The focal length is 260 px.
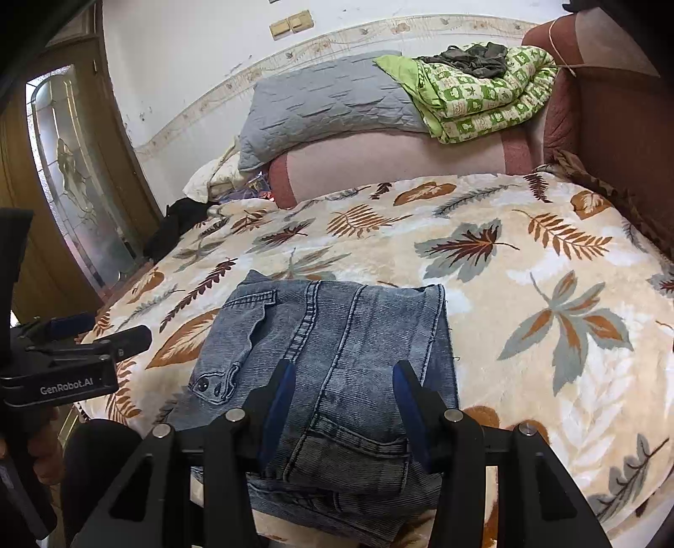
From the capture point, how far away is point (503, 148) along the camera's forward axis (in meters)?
0.503

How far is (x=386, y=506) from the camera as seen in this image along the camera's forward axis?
111 mm

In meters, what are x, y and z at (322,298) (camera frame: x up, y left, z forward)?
(-0.001, 0.017, 0.225)

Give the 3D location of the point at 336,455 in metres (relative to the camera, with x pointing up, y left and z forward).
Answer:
(-0.094, 0.003, 0.134)

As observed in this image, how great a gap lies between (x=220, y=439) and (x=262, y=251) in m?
0.476

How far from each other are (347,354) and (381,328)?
34mm

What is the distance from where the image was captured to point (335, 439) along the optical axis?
14.2 cm

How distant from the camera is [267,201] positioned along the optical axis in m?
0.781

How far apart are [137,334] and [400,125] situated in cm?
69.2

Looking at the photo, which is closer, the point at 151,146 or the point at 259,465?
the point at 259,465

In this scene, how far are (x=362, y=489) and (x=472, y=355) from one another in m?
0.143

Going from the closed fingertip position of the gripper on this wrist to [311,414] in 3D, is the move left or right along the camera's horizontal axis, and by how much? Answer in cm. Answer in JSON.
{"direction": "left", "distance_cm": 2.1}

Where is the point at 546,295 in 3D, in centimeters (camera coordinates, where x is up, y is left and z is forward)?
(0.2, -21.9, 21.3)

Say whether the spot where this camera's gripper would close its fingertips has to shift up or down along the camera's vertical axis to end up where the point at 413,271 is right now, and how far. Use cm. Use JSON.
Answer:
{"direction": "up", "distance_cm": 6.9}

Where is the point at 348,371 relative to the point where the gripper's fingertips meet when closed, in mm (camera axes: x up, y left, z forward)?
(-15, -3, 47)

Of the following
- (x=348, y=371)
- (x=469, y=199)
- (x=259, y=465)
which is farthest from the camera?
(x=469, y=199)

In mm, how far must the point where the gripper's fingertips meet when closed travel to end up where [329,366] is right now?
57

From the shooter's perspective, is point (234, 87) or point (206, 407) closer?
point (206, 407)

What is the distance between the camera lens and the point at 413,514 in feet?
0.356

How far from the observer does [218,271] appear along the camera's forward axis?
491 millimetres

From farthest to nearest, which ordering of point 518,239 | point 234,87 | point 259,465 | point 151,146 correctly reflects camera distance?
point 151,146 > point 234,87 > point 518,239 > point 259,465

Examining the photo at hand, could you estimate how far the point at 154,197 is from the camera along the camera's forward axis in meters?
1.091

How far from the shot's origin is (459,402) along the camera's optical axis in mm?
171

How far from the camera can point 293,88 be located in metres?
0.622

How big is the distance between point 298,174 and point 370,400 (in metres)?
0.711

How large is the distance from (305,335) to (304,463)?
0.102 metres
